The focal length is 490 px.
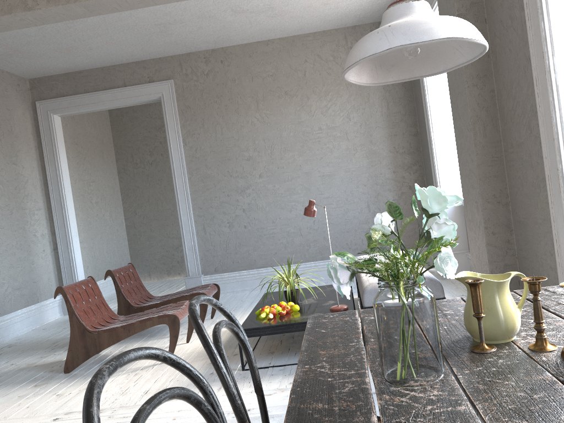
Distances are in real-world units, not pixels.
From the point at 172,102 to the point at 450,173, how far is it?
3.73 meters

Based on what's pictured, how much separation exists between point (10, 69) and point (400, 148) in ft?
16.8

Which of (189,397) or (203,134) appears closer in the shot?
(189,397)

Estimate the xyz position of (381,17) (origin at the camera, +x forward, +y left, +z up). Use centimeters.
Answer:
(625, -100, 248)

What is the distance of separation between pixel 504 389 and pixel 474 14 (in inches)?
120

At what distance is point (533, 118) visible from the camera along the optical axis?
111 inches

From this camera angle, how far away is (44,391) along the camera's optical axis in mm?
3586

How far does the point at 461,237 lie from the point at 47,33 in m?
5.10

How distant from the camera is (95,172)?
325 inches

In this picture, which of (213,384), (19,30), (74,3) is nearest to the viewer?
(213,384)

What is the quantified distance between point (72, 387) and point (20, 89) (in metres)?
4.64

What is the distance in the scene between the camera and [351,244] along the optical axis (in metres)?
6.50

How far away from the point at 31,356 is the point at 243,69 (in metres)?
4.18

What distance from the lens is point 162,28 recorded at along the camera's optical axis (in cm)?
559

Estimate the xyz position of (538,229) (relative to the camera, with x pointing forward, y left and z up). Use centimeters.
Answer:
(295, -142, -11)

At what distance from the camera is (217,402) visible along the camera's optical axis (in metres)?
1.02

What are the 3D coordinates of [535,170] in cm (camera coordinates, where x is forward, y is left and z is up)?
(288, -137, 24)

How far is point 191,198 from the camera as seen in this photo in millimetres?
6627

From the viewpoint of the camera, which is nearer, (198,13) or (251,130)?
(198,13)

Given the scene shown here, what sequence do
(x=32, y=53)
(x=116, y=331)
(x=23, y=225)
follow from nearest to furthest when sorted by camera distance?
(x=116, y=331) → (x=32, y=53) → (x=23, y=225)

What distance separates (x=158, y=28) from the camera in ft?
18.4

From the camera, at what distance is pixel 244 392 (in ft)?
9.97
